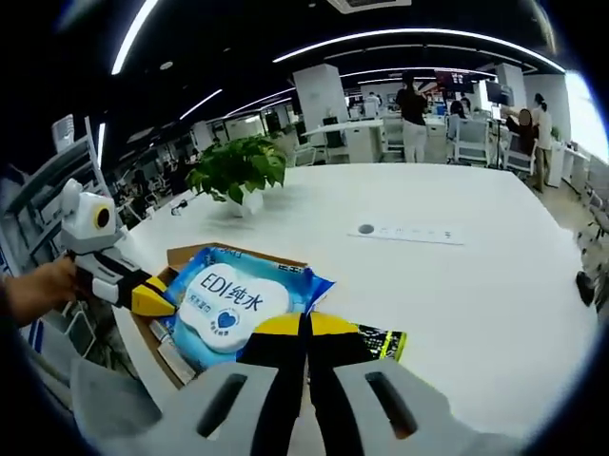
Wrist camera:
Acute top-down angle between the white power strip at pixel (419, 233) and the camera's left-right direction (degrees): 24
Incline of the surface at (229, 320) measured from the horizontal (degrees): 12
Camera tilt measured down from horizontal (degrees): 31
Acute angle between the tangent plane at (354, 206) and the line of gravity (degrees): 90
